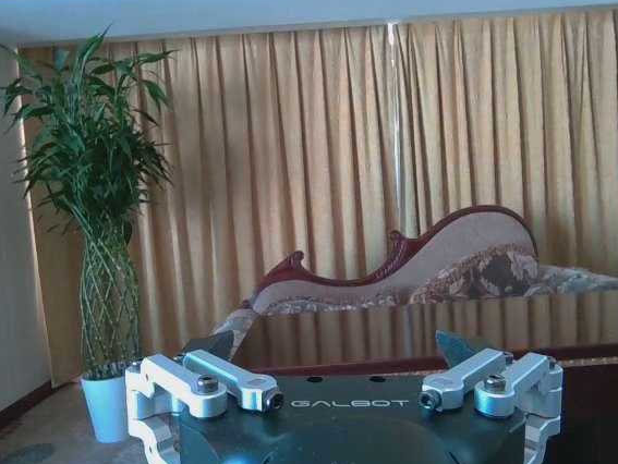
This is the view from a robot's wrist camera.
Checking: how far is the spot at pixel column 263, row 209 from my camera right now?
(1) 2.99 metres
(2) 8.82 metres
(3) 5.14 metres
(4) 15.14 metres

1

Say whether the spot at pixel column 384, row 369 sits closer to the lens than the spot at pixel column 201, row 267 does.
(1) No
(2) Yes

2

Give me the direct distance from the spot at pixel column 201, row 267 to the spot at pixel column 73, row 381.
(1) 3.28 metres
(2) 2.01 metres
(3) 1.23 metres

3

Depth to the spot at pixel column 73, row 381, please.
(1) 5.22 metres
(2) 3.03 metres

2

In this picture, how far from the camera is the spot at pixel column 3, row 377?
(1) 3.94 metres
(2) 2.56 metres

2

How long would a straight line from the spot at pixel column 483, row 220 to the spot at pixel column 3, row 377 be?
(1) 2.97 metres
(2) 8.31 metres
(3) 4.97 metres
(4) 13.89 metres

1

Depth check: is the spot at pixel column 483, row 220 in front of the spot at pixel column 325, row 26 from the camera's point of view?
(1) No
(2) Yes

2

